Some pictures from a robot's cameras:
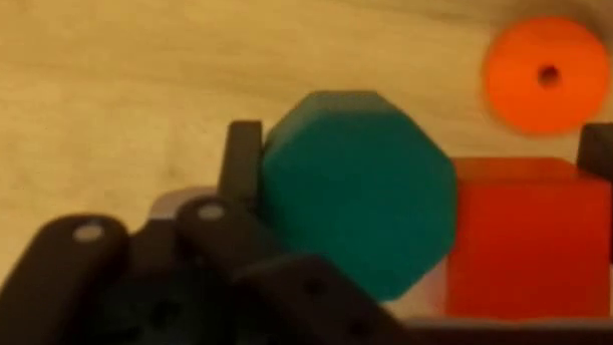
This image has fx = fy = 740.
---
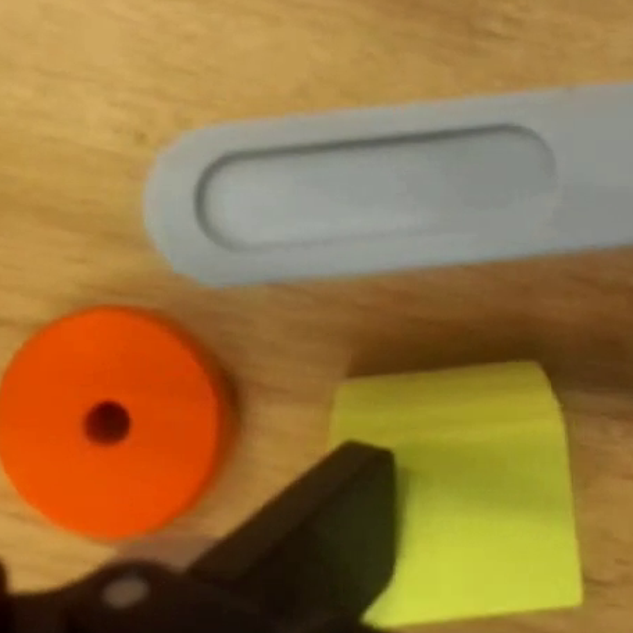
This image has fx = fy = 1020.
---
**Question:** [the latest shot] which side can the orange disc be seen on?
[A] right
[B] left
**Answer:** [B] left

